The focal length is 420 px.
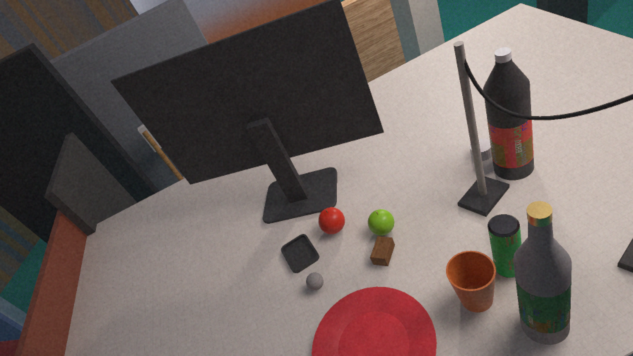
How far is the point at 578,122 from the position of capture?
1039mm

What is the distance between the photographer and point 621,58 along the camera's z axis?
1147 millimetres

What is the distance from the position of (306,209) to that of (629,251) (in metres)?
0.709

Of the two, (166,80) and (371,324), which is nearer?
(371,324)

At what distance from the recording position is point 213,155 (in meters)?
1.128

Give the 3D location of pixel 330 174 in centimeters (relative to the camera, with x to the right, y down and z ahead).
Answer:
(4.0, -1.1, 122.6)

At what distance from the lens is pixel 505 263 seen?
2.582 feet

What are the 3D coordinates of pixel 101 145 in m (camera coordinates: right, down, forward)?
(-1.077, -0.164, 2.128)

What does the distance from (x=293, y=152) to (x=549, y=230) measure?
26.52 inches

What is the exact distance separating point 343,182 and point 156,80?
548mm

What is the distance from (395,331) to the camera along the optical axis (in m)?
0.820

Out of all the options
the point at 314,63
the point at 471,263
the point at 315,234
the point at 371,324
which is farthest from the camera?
the point at 315,234

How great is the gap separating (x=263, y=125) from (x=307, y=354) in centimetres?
52.3

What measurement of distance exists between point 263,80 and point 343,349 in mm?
602

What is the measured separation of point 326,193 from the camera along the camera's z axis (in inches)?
46.20

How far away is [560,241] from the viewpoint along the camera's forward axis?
83.4cm

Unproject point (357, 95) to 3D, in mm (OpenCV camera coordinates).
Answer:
(96, -191, 986)

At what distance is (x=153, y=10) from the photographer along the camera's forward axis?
2.237 metres

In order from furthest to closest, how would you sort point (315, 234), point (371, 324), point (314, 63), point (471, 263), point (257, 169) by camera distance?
point (257, 169)
point (315, 234)
point (314, 63)
point (371, 324)
point (471, 263)

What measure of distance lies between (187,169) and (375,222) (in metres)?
0.539

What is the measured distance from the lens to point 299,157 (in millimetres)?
1360

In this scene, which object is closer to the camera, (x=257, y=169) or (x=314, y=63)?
(x=314, y=63)

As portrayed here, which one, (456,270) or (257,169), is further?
(257,169)
